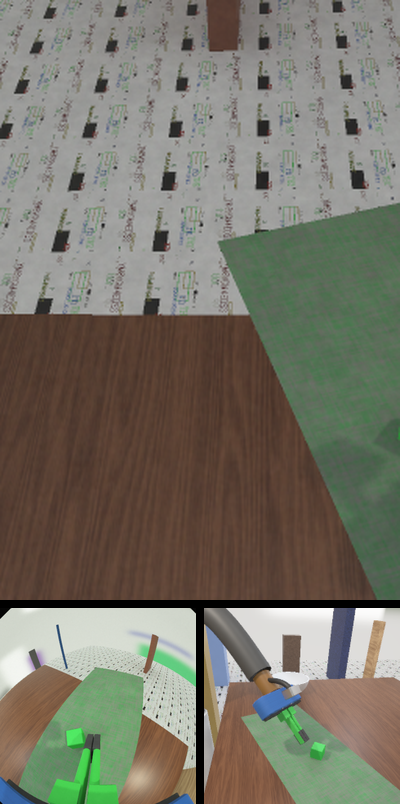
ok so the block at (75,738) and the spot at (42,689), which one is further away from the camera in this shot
spot at (42,689)
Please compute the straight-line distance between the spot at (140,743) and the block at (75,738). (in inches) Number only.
5.8
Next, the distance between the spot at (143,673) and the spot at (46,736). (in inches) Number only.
104.8
